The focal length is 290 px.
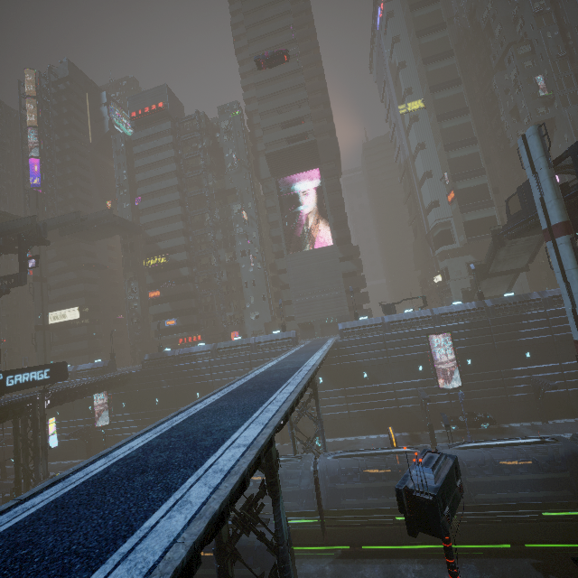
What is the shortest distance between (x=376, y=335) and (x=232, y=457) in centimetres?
3255

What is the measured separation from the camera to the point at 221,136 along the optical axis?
58281mm

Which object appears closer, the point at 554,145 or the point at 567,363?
the point at 567,363

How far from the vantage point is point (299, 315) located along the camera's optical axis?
50.1 m

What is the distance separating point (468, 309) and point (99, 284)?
7095 centimetres

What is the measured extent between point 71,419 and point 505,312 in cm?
6324

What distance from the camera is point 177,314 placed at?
5381cm

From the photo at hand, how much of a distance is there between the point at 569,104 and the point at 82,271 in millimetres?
94322

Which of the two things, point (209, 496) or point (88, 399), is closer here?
point (209, 496)

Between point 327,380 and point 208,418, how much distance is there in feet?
97.0

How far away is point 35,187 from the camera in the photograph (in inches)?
2424

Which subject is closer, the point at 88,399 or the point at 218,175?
the point at 88,399

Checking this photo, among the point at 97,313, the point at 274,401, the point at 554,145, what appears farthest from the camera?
the point at 97,313

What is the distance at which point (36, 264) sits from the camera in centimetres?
3528

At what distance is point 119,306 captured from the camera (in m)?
70.1

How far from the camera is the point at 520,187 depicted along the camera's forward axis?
90.2 ft

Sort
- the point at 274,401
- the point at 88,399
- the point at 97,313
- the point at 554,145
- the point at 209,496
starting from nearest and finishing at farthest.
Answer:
the point at 209,496 < the point at 274,401 < the point at 88,399 < the point at 554,145 < the point at 97,313

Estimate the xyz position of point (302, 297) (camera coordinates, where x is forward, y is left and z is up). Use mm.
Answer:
(50281, -2278, -1493)

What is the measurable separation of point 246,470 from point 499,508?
20403 millimetres

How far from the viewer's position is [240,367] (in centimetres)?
3991

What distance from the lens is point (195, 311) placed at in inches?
2151

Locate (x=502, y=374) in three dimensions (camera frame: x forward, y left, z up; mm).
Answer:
(33250, -24574, -9819)

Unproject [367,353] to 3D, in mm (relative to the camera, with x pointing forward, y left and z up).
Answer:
(36562, -9883, -8169)
